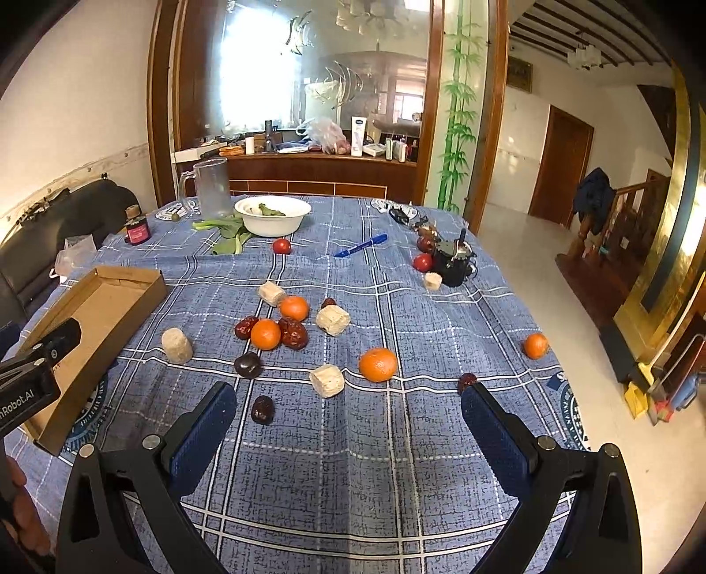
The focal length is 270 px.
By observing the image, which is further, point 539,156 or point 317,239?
point 539,156

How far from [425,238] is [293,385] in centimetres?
37.2

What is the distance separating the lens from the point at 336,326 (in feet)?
0.97

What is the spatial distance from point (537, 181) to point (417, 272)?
456.8cm

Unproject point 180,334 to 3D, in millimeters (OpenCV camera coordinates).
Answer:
(-180, 32, 249)

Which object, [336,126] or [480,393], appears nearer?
[480,393]

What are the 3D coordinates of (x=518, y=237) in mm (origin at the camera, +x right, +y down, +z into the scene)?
(2083, -824, 2785)

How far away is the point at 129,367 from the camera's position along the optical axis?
0.23m

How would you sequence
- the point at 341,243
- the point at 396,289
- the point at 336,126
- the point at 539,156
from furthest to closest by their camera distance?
the point at 539,156 → the point at 336,126 → the point at 341,243 → the point at 396,289

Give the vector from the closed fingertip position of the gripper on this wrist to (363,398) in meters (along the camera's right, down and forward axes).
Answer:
(0.013, 0.051, 0.113)

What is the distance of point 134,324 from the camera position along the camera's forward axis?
10.72 inches

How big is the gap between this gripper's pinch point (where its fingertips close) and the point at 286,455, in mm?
117

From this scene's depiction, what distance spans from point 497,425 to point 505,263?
258.9cm

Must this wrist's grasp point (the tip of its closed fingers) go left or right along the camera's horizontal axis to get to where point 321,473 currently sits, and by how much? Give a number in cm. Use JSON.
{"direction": "left", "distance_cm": 2.2}

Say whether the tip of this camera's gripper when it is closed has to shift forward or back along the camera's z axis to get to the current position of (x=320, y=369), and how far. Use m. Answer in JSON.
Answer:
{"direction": "forward", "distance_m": 0.108}

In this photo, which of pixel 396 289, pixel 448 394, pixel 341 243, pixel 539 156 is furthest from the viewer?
pixel 539 156

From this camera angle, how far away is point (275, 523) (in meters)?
0.14

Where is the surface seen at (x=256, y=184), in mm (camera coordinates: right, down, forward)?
(-395, -514, 1032)

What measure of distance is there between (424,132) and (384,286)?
30.94 inches

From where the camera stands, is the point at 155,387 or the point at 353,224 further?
the point at 353,224

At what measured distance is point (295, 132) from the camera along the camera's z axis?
1066mm

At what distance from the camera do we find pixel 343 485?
0.17m

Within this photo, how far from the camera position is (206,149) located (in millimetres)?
1003

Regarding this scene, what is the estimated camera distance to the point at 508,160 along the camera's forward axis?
3243 millimetres

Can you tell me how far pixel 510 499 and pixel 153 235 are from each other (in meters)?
0.78

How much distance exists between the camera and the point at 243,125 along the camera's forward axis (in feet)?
3.58

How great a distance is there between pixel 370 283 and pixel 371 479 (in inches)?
10.50
